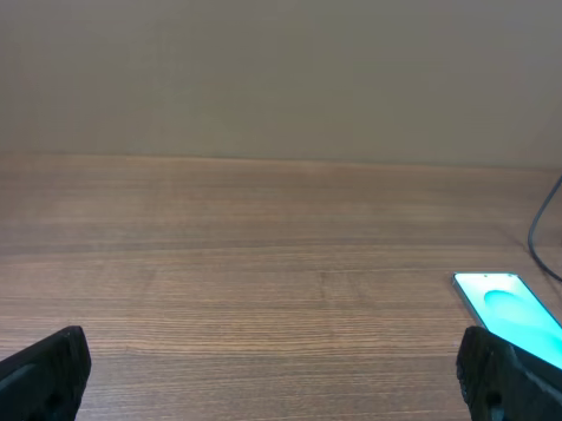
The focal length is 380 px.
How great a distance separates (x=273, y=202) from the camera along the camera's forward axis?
0.51 metres

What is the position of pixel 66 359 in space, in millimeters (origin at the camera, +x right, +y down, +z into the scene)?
(-48, 33, 84)

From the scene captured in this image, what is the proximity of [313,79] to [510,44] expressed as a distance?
0.29 m

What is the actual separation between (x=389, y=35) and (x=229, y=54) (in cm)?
23.1

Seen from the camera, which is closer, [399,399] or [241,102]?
[399,399]

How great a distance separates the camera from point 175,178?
55.6 centimetres

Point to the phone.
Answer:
(525, 322)

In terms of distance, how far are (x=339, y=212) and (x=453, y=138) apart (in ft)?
0.93

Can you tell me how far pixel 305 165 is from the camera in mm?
625

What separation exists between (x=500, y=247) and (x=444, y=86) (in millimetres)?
274

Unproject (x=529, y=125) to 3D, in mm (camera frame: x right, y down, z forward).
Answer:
(413, -141, 634)

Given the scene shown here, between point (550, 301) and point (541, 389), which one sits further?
point (550, 301)

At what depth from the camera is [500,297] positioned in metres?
0.36

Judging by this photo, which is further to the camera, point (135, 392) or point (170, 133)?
point (170, 133)

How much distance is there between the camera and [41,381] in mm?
76

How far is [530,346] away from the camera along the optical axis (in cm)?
31.7

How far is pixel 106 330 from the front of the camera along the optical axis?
1.020 ft

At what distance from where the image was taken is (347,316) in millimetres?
342
